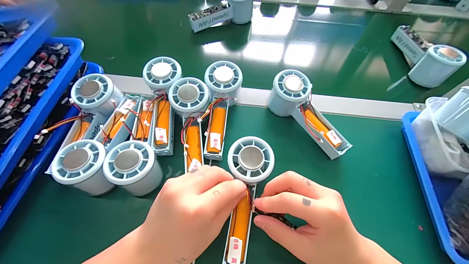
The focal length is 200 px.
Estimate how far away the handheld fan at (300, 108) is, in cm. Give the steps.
Opposite edges: (277, 73), (333, 159)
Physical span ≈ 16.4 cm
Span in the image = sqrt((333 - 277)^2 + (159 - 73)^2) = 103 px
Distance from the camera = focal length * physical span / span in the image = 200 * 16.4 / 103 = 31.8 cm
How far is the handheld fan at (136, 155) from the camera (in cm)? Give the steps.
Opposite edges: (130, 109), (152, 190)
Physical span ≈ 12.1 cm
Span in the image = sqrt((152 - 130)^2 + (190 - 109)^2) = 84 px
Distance from the camera = focal length * physical span / span in the image = 200 * 12.1 / 84 = 28.8 cm
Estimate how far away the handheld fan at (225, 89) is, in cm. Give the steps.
Opposite edges: (221, 60), (220, 160)
Physical span ≈ 15.9 cm
Span in the image = sqrt((221 - 220)^2 + (160 - 60)^2) = 100 px
Distance from the camera = focal length * physical span / span in the image = 200 * 15.9 / 100 = 31.8 cm
